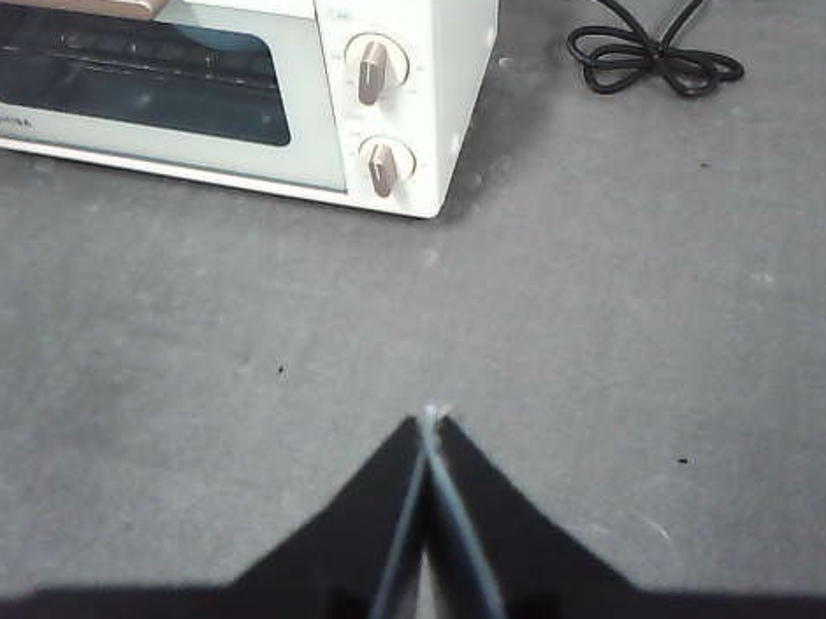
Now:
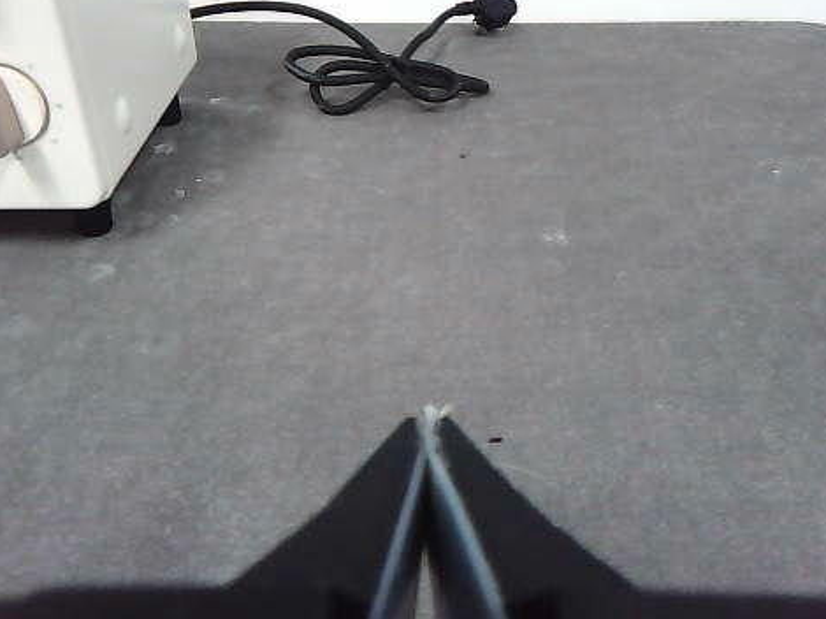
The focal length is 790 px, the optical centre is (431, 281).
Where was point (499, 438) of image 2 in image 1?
[685, 460]
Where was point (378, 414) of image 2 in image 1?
[610, 424]
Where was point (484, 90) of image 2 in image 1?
[737, 77]
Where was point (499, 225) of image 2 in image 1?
[720, 257]
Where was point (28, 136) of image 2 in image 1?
[400, 179]
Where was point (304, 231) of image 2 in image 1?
[569, 238]
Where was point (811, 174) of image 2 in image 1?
out of view
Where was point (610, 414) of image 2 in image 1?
[765, 456]
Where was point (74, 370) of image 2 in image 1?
[420, 346]
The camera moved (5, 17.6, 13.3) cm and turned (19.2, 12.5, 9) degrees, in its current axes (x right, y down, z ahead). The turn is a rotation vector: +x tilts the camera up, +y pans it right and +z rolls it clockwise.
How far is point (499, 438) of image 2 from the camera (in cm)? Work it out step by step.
Same point in image 1: (685, 460)
Lens distortion: small
Without the rotation = (685, 460) rotated by (-19.2, -12.5, -9) degrees = (573, 720)
Parallax in y = 720 - 438 = 282 px
Pixels from centre = 720 - 281 = 439 px
Depth = (focal length · move down - pixels from centre · move ahead) / parallax = (790 · 17.6 - 439 · 13.3) / 282 = (13904 - 5838.7) / 282 = 8065.3 / 282 = 28.6 cm
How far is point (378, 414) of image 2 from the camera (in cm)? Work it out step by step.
Same point in image 1: (610, 424)
Lens distortion: small
Without the rotation = (610, 424) rotated by (-19.2, -12.5, -9) degrees = (489, 697)
Parallax in y = 697 - 414 = 283 px
Pixels from centre = 697 - 281 = 416 px
Depth = (focal length · move down - pixels from centre · move ahead) / parallax = (790 · 17.6 - 416 · 13.3) / 283 = (13904 - 5532.8) / 283 = 8371.2 / 283 = 29.6 cm
